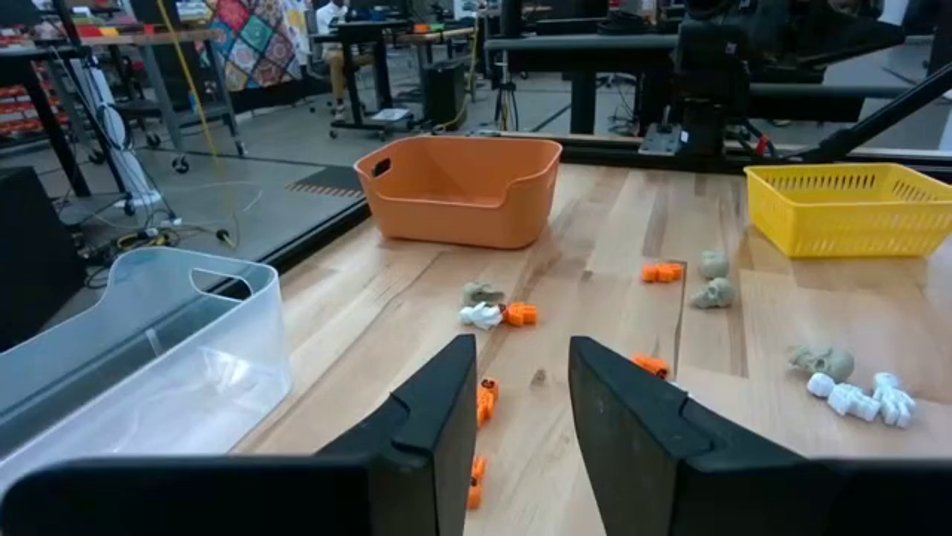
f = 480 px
The breadth of the orange bin is about 0.191 meters.
Measured from the camera, the orange bin is 0.587 meters away.
